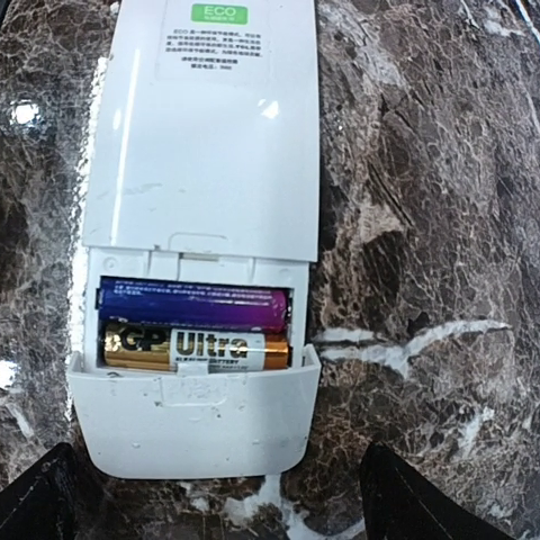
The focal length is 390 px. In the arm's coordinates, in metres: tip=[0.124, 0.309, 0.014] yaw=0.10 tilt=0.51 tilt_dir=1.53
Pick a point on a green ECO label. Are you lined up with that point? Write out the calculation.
Green ECO label: at (230, 16)
Spot straight below the gripper: (219, 466)
Gap right in the picture: about 0.003 m
Gap up in the picture: about 0.118 m
Picture right, in the arm's axes = (cos(yaw), sin(yaw)) = (cos(0.10), sin(0.10)) = (0.995, 0.100)
Picture up, in the arm's axes = (-sin(yaw), cos(yaw)) = (-0.100, 0.995)
Move = gap right * picture right + gap up * picture up = 0.003 * (0.995, 0.100) + 0.118 * (-0.100, 0.995) = (-0.009, 0.118) m
Goal = tip + move = (0.124, 0.309) + (-0.009, 0.118) = (0.115, 0.427) m
Length of the move = sqrt((-0.009)^2 + 0.118^2) = 0.118 m
Lined up (within 0.02 m)? 0.118 >= 0.02, so no
